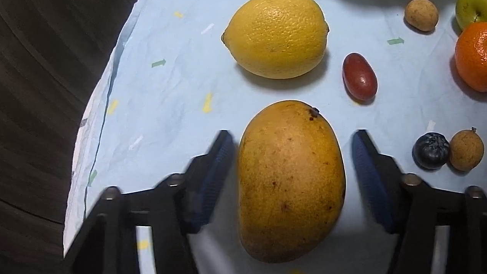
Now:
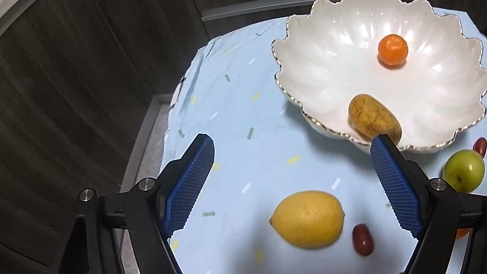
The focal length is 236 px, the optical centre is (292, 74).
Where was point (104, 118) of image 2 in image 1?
[91, 49]
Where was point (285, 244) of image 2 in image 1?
[247, 83]
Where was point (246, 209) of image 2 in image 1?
[202, 49]
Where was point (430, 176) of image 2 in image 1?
[440, 20]
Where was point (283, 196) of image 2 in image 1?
hidden
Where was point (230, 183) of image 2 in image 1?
[190, 26]
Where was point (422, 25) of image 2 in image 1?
out of view
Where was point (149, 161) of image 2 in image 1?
hidden
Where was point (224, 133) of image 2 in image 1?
out of view
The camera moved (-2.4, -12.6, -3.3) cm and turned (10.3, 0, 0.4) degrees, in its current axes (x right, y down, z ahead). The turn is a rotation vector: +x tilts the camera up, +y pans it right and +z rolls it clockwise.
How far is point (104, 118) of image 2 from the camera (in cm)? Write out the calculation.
Same point in image 1: (91, 49)
Lens distortion: too large to triangulate
Depth by eye ≈ 60.0 cm
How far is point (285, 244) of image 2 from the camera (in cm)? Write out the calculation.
Same point in image 1: (247, 83)
Lens distortion: too large to triangulate
Depth by eye ≈ 18.2 cm
